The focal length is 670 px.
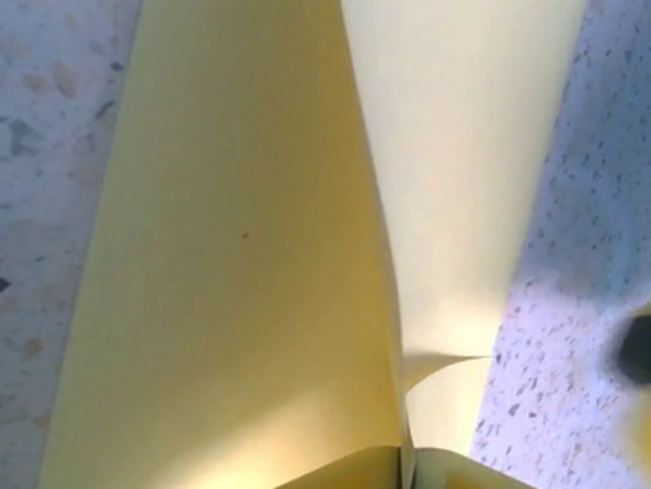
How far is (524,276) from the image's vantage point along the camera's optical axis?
152mm

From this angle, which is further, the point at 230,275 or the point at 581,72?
the point at 581,72

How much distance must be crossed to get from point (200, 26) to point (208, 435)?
57 mm

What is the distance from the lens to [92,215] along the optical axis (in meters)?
0.079

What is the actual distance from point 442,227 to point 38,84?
0.249ft

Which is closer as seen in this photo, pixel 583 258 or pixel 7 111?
pixel 7 111

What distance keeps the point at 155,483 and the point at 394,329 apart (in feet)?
0.158

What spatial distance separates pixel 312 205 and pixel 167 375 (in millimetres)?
32

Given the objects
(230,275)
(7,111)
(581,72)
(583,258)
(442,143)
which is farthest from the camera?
(583,258)

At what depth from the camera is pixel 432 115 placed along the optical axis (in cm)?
11.5

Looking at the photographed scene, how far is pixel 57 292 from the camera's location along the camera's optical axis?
0.079 m

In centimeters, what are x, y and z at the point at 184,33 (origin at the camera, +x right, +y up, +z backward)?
(-1.6, 2.5, -8.1)

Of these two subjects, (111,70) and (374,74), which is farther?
(374,74)

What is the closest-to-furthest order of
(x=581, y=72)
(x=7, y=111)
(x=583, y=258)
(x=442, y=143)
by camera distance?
(x=7, y=111), (x=442, y=143), (x=581, y=72), (x=583, y=258)

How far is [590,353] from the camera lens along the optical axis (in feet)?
0.628

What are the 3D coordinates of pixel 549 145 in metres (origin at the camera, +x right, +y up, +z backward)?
(0.051, 0.022, -0.145)

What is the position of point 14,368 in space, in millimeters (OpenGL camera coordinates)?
(-34, -14, -78)

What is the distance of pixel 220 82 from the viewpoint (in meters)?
0.085

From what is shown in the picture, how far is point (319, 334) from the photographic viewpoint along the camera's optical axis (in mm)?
108

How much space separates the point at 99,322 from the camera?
8.3 cm

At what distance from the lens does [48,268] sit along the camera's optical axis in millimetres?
77

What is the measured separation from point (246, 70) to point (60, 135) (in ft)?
0.081

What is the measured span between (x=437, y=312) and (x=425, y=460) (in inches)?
1.97
